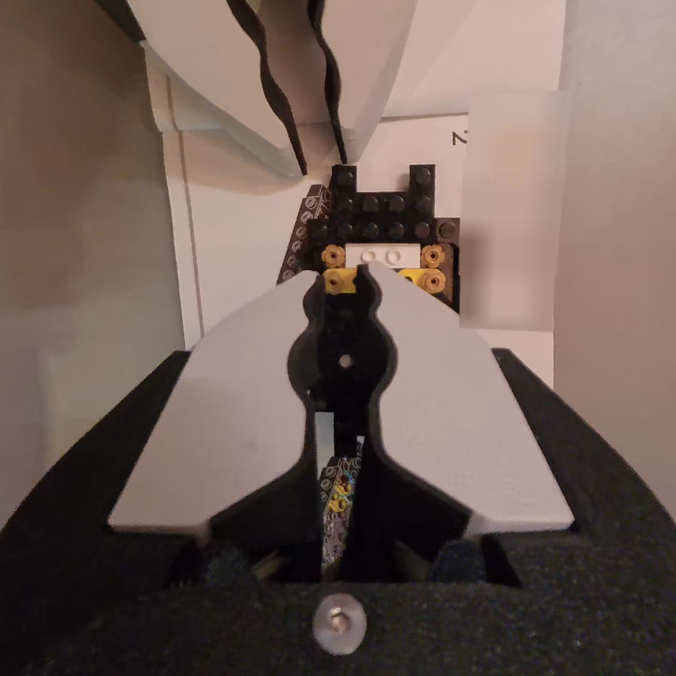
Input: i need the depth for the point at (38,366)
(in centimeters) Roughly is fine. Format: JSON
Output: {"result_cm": 18}
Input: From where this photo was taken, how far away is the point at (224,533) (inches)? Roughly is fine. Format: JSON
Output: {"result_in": 3}
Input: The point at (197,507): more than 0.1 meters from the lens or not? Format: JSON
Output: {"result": false}
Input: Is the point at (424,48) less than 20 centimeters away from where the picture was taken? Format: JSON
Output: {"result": true}
